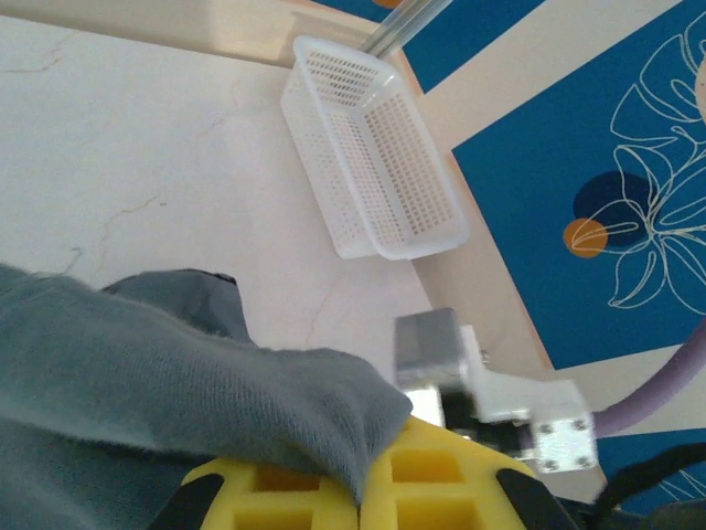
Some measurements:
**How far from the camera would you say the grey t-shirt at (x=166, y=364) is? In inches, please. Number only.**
2.8

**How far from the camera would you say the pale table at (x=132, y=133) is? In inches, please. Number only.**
19.3

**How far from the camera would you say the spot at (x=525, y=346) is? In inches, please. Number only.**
29.3

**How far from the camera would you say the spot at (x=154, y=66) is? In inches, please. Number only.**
21.4

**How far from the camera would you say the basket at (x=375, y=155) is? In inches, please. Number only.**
31.5

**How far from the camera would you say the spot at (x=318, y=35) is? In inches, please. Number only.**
27.6

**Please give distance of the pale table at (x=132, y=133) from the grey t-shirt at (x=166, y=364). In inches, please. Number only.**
19.8

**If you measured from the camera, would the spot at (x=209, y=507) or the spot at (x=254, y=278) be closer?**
spot at (x=209, y=507)

